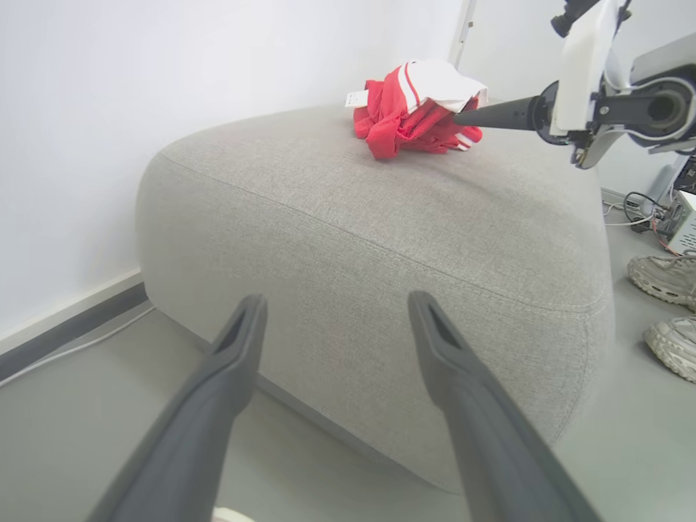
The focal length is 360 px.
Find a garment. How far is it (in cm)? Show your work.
Position in the image: (422, 93)
Edge pixels: (416, 62), (423, 150)
Size in pixels = √((423 − 416)² + (150 − 62)²) = 88 px
Physical size ≈ 10.0 cm
Distance = focal length × physical size / size in pixels = 360 × 10.0 / 88 = 40.9 cm
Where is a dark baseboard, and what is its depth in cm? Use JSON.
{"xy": [48, 343], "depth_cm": 52.5}
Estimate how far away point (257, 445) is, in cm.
46.7
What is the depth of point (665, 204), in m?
1.097
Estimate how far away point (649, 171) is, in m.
1.129
